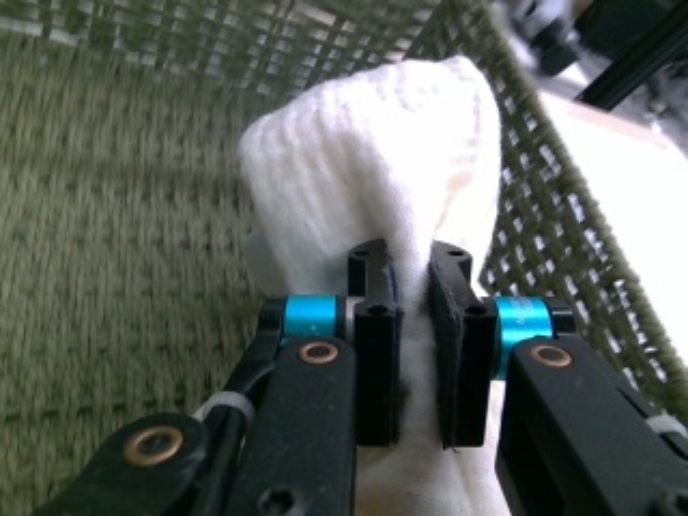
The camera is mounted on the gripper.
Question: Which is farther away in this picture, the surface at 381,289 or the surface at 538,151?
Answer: surface at 538,151

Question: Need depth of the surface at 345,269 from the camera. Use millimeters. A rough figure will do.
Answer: 125

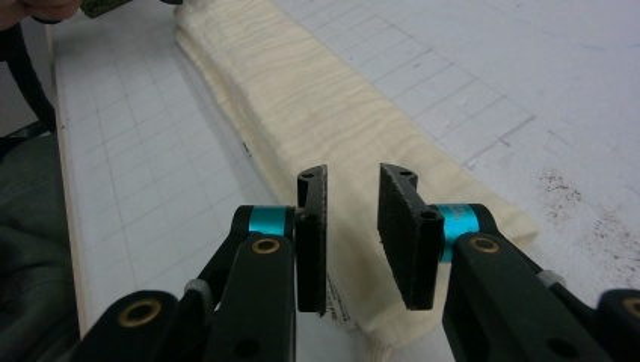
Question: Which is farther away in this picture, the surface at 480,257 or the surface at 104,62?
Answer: surface at 104,62

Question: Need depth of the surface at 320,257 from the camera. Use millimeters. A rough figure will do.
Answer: 75

